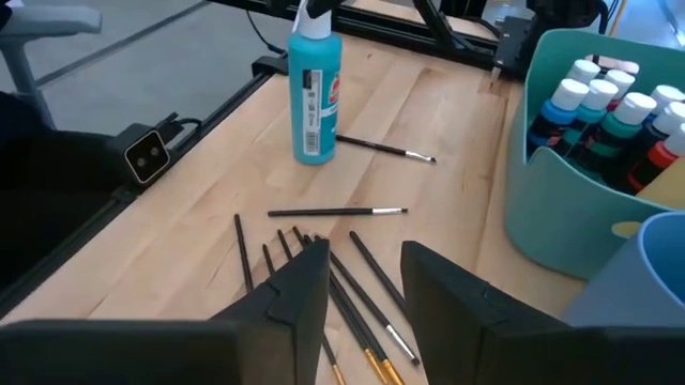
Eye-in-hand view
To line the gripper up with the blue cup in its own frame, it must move 7 centimeters down.
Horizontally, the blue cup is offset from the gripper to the right.
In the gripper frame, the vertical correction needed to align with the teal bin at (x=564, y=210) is 5 centimeters down.
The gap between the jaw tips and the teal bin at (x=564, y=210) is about 22 centimeters.
